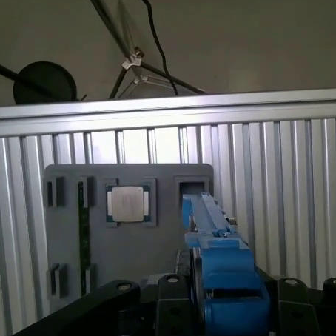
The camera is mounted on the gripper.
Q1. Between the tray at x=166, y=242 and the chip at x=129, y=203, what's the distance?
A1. Around 6.6 centimeters.

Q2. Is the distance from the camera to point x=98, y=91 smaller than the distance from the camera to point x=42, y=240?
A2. No.

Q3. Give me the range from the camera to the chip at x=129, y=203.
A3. Around 34.8 centimeters.

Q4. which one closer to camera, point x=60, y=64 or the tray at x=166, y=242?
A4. The tray at x=166, y=242.

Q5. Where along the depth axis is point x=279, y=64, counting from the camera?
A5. Around 114.6 centimeters.

